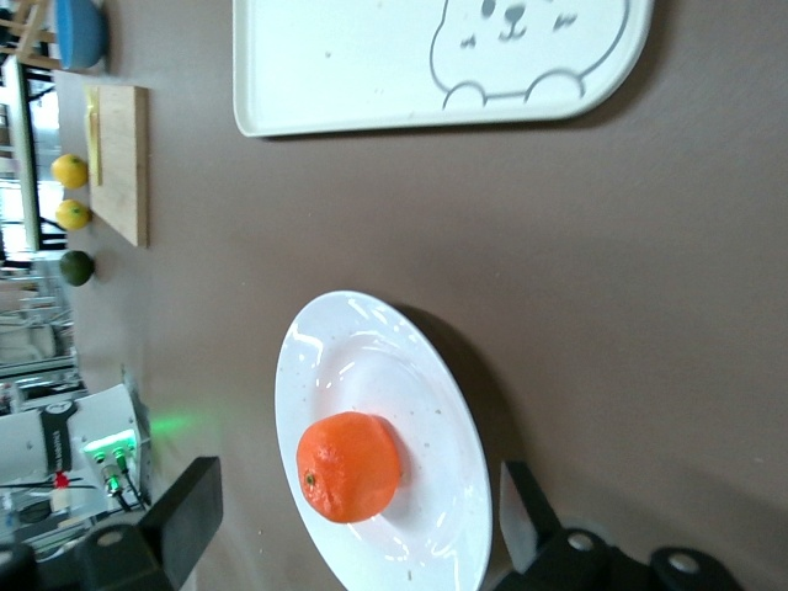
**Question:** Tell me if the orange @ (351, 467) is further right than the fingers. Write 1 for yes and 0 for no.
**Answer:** 0

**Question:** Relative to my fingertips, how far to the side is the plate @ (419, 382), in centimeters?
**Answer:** That's 2.7 cm right.

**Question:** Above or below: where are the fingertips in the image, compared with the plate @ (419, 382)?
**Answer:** The fingertips appear below the plate @ (419, 382) in the image.

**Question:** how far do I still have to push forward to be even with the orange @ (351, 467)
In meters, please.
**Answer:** It's 0.136 m.

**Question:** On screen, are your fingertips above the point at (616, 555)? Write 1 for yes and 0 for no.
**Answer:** 1.

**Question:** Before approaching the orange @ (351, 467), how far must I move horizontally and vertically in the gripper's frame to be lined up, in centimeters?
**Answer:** It's 1.7 cm left and 6.6 cm down in the gripper's frame.

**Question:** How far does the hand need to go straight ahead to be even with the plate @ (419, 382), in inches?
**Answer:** Estimated 5.7 in.

